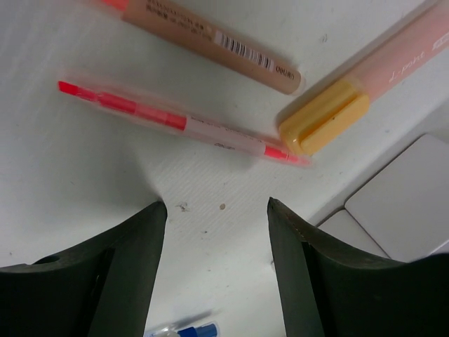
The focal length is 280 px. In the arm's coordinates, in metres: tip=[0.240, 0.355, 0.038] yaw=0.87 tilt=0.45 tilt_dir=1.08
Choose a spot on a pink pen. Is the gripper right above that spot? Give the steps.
Pink pen: pixel (187, 126)
Going straight down, the gripper lands at: (206, 189)
Gap right in the image ≈ -0.007 m
Gap up in the image ≈ 0.047 m
Image right, in the arm's axes = (cos(yaw), sin(yaw)) = (cos(0.87), sin(0.87)) = (0.645, 0.764)
Image up, in the arm's axes = (-sin(yaw), cos(yaw)) = (-0.764, 0.645)
Move = gap right * image right + gap up * image up = -0.007 * (0.645, 0.764) + 0.047 * (-0.764, 0.645) = (-0.040, 0.025) m
Goal = tip + move = (0.240, 0.355) + (-0.040, 0.025) = (0.200, 0.380) m
Length of the move = sqrt((-0.040)^2 + 0.025^2) = 0.047 m
Lined up (within 0.02 m)? 0.047 >= 0.02, so no
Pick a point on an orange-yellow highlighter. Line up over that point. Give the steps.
Orange-yellow highlighter: pixel (335, 109)
Going straight down, the gripper lands at: (206, 189)
Gap right in the image ≈ 0.065 m
Gap up in the image ≈ 0.043 m
Image right, in the arm's axes = (cos(yaw), sin(yaw)) = (cos(0.87), sin(0.87)) = (0.645, 0.764)
Image up, in the arm's axes = (-sin(yaw), cos(yaw)) = (-0.764, 0.645)
Move = gap right * image right + gap up * image up = 0.065 * (0.645, 0.764) + 0.043 * (-0.764, 0.645) = (0.009, 0.077) m
Goal = tip + move = (0.240, 0.355) + (0.009, 0.077) = (0.249, 0.432) m
Length of the move = sqrt(0.009^2 + 0.077^2) = 0.078 m
Lined up before the move (within 0.02 m)? 0.078 >= 0.02, so no
